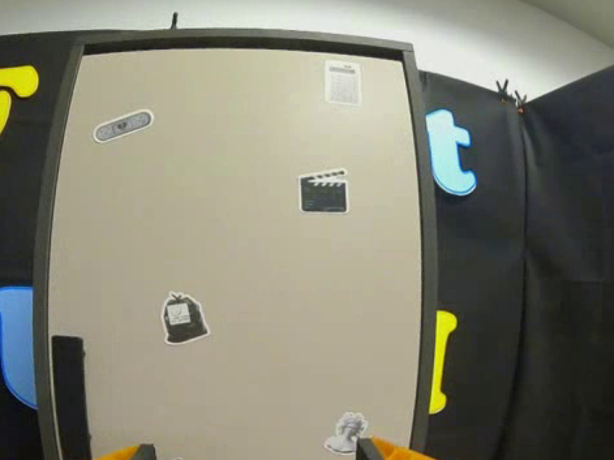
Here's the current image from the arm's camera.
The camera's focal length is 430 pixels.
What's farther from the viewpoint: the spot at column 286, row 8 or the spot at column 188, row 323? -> The spot at column 286, row 8, by depth.
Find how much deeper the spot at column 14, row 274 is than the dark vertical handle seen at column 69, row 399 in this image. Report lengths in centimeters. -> by 39.7 cm
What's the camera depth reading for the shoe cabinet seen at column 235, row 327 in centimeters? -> 36.8 cm or so.
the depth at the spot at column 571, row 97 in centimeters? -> It's 97.5 cm away.
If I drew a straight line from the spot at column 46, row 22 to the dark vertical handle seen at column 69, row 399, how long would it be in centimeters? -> roughly 112.1 cm
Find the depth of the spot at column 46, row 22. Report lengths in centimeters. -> About 87.9 cm.
